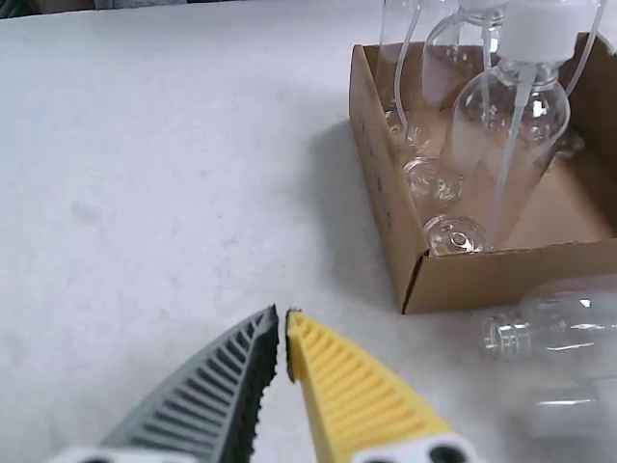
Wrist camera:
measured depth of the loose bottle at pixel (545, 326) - 20.3 centimetres.
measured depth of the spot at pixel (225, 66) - 32.8 centimetres.
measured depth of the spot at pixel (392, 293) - 21.3 centimetres.
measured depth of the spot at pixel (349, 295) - 21.2 centimetres.
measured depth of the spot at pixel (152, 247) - 22.9 centimetres.
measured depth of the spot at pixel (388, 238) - 21.5 centimetres.
